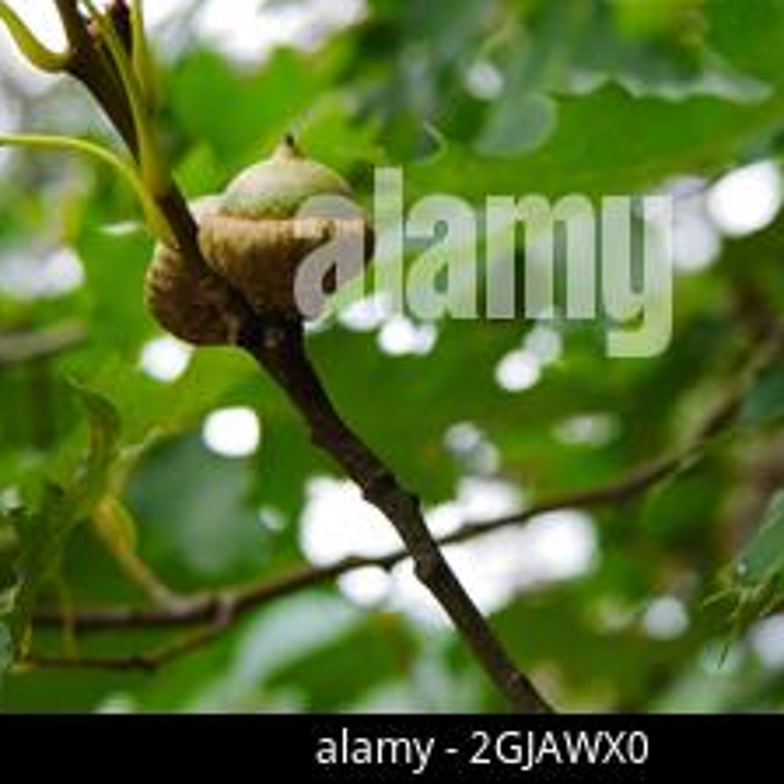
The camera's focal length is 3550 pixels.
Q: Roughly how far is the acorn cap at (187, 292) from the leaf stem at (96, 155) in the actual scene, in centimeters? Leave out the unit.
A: 1.9
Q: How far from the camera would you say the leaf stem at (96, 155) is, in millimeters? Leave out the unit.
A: 386
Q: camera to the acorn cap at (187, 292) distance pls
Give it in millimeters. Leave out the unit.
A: 395
